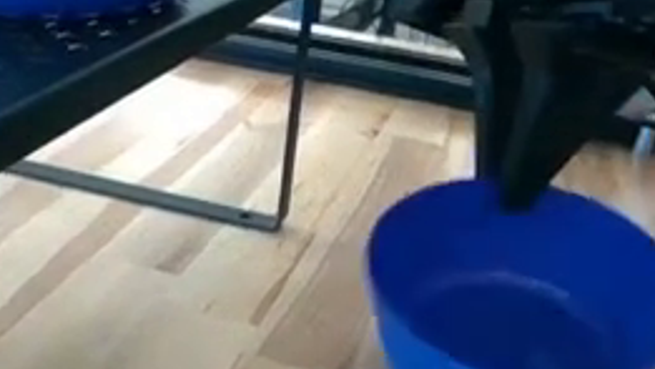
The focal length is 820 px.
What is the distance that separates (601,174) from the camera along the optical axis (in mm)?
573

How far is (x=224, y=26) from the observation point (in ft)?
0.911

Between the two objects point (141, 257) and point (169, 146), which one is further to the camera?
point (169, 146)

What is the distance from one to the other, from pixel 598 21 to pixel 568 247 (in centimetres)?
9.5

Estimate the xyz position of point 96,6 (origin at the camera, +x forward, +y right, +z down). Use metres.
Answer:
(0.232, -0.065, -0.049)

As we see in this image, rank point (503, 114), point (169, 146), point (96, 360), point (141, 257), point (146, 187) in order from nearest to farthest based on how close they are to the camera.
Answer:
point (96, 360) < point (503, 114) < point (141, 257) < point (146, 187) < point (169, 146)

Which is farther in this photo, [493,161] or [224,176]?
[224,176]

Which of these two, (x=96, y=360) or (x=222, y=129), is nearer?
(x=96, y=360)

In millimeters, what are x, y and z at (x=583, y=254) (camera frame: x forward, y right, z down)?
(350, 109, 31)

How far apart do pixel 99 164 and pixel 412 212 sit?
0.225m

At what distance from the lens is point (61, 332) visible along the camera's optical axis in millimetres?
326

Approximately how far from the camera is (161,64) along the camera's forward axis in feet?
0.764

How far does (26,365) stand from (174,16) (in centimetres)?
15.0

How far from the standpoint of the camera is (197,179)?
1.583ft

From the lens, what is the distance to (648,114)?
62.9 cm

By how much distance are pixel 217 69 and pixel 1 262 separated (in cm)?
35.6

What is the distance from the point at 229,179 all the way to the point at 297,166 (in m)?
0.050

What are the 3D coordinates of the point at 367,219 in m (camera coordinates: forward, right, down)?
(0.460, 0.022, 0.021)

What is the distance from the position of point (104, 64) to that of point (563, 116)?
19.8cm

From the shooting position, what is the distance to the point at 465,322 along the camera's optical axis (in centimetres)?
34.0

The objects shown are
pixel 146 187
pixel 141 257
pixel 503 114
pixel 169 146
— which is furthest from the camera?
pixel 169 146

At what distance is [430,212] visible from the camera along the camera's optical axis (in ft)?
1.136

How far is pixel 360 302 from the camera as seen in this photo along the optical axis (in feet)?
1.240
